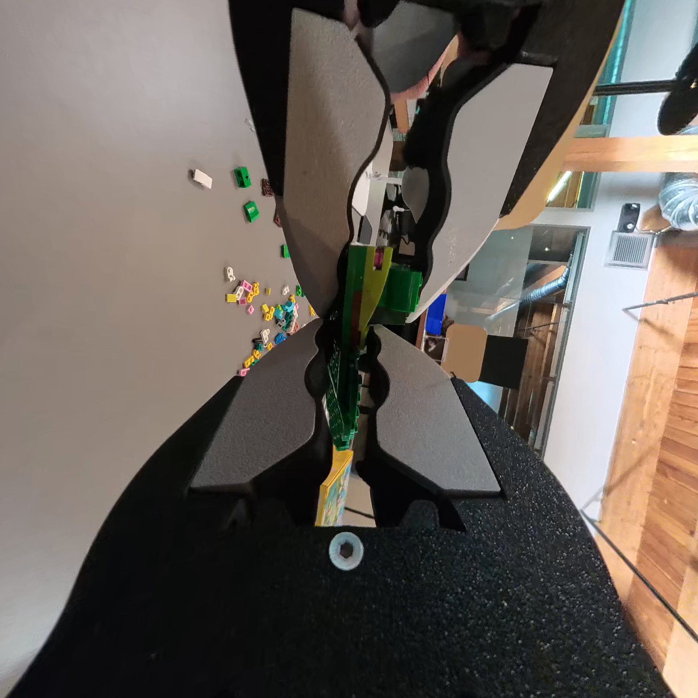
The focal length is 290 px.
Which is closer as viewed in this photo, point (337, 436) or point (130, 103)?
point (337, 436)

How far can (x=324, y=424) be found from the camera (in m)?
0.080

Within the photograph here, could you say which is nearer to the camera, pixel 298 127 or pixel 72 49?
pixel 298 127

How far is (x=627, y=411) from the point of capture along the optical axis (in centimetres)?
328.6

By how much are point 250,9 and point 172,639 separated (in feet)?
0.390

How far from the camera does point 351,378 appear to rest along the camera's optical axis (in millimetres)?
121

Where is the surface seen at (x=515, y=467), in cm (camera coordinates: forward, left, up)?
(6.7, -3.8, -2.7)

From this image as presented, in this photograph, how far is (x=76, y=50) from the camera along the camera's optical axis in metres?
0.156

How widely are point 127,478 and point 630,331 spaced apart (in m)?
4.590

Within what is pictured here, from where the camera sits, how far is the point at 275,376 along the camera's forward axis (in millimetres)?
93

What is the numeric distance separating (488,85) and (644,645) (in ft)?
16.819

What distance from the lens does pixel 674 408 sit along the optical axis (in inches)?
121.98

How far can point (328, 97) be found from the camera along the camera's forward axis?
7.8cm

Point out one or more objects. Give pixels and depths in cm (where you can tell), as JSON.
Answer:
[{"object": "white brick", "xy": [202, 178], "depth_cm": 23.9}, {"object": "yellow printed box", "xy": [336, 491]}]

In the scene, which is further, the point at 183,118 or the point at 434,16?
the point at 183,118

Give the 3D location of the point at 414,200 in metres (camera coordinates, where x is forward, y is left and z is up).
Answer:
(0.132, -0.029, 0.067)

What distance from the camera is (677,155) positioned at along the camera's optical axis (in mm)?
2185

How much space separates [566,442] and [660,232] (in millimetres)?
2556
